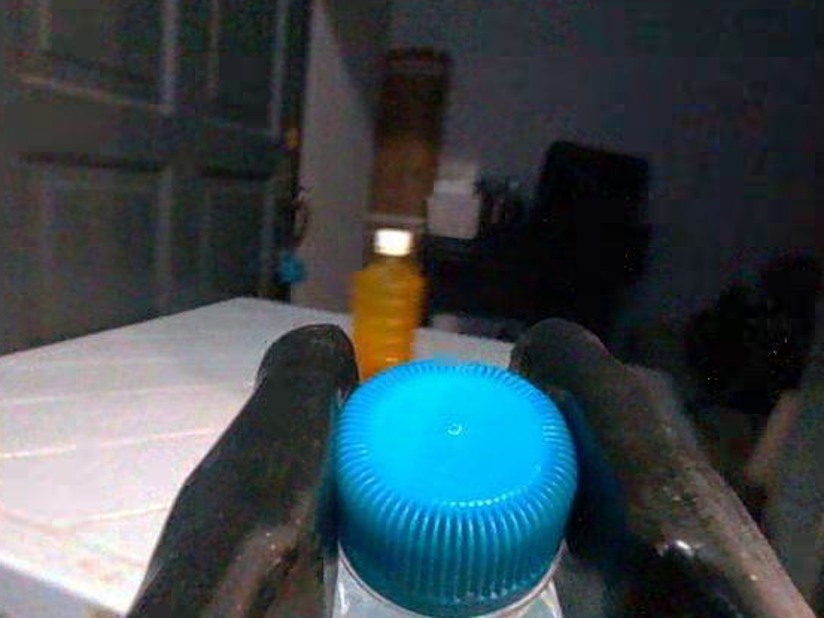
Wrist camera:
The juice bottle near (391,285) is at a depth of 53.8 cm.
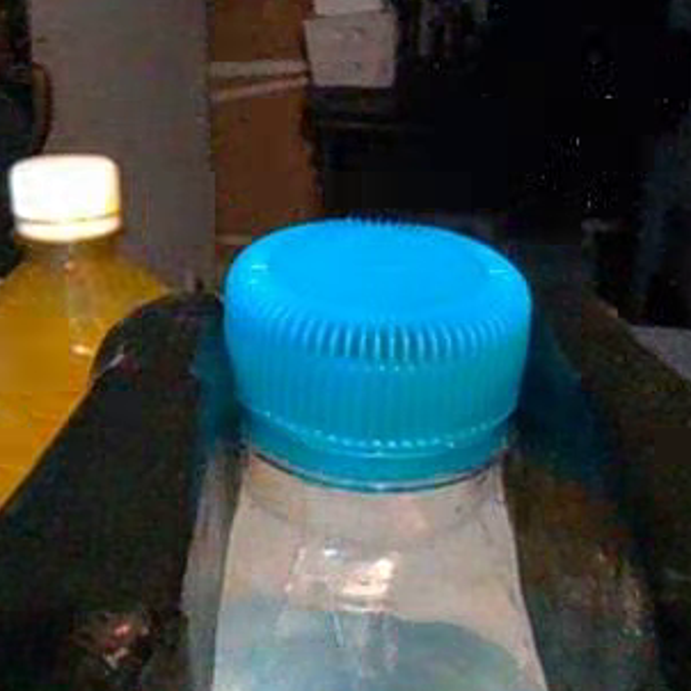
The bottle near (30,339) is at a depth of 25.0 cm.
